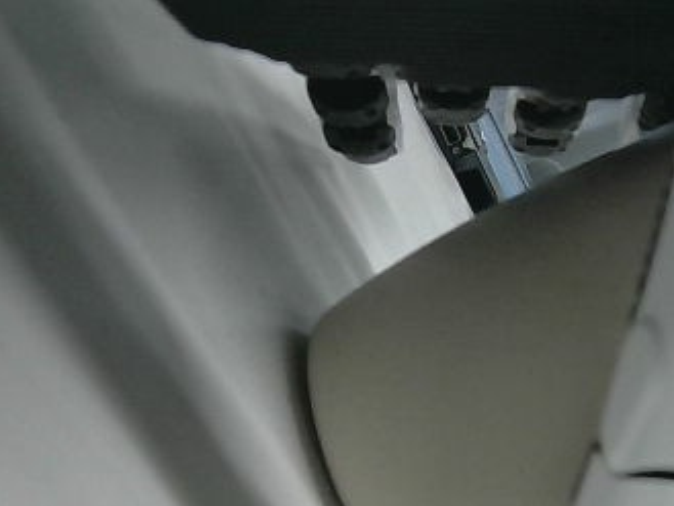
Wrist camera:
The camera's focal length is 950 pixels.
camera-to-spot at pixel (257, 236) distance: 18.7 cm
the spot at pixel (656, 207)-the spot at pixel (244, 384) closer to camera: the spot at pixel (656, 207)
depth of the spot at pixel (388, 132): 18.1 cm
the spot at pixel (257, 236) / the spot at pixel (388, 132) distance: 3.2 cm
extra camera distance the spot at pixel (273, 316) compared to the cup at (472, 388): 4.1 cm
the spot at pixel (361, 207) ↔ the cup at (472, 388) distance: 14.3 cm
